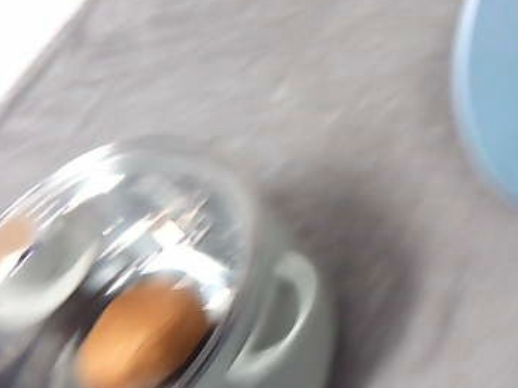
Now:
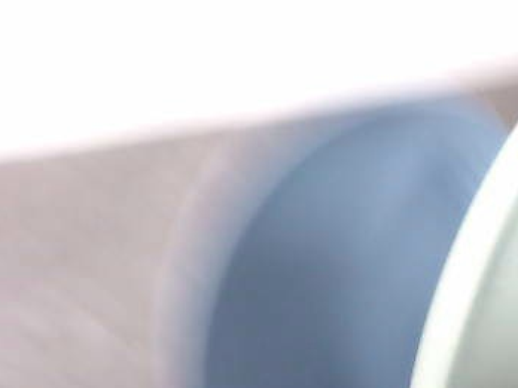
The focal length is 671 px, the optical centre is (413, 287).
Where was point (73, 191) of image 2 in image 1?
out of view
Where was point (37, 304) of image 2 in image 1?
[229, 73]
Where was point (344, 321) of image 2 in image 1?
out of view
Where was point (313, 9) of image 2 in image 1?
out of view
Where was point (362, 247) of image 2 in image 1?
out of view
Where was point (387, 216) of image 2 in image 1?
out of view
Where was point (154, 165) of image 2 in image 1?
out of view
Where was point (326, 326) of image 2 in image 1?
out of view
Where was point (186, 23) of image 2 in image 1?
out of view
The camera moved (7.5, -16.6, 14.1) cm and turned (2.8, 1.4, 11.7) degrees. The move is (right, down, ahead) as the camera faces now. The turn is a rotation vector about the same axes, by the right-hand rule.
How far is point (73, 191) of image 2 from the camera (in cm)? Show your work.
Match in image 1: out of view, so can't triangulate
Estimated depth ≈ 67.1 cm
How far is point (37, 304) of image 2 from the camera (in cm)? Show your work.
Match in image 1: (229, 73)
Lens distortion: small
With the camera's turn undone = (229, 73) rotated by (-2.8, -1.4, -11.7) degrees = (178, 150)
Disparity in y = 150 − 304 = -154 px
Pixels from centre = 150 − 287 = -137 px
Depth = (focal length × move down − pixels from centre × move ahead) ÷ disparity = (671 × (-16.6) − (-137) × 14.1) ÷ (-154) = (-11138.6 − (-1931.7)) ÷ (-154) = -9206.9 ÷ (-154) = 59.8 cm
